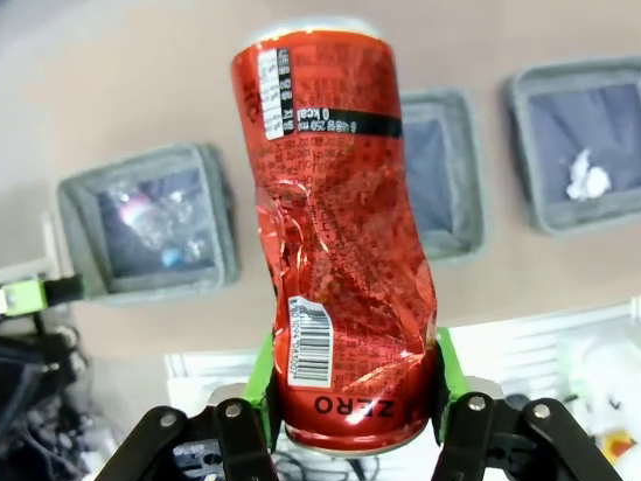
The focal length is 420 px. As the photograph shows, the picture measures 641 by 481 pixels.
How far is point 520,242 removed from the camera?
58.6 cm

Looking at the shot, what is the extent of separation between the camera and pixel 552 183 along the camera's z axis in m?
0.559

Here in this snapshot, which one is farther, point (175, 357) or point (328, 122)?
point (175, 357)

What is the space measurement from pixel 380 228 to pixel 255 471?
0.225ft

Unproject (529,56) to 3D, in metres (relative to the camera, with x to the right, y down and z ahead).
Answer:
(0.310, -0.275, 0.545)

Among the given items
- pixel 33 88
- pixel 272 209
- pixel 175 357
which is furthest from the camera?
pixel 33 88

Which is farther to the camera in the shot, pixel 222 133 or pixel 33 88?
pixel 33 88

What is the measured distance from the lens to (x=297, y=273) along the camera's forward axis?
0.114 m

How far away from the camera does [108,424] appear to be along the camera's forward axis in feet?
6.202

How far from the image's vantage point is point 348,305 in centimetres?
11.2

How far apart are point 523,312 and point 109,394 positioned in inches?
77.86

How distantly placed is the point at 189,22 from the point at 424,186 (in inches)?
18.43

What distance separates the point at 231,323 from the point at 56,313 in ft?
5.323

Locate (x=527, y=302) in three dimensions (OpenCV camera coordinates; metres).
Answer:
(0.314, 0.094, 0.596)

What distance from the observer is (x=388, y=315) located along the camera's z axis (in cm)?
11.2

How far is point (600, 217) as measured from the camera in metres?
0.529

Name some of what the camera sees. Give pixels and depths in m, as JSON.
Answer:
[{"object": "red can", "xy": [332, 221], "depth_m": 0.109}]

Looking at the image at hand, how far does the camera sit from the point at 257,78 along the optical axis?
0.109 m
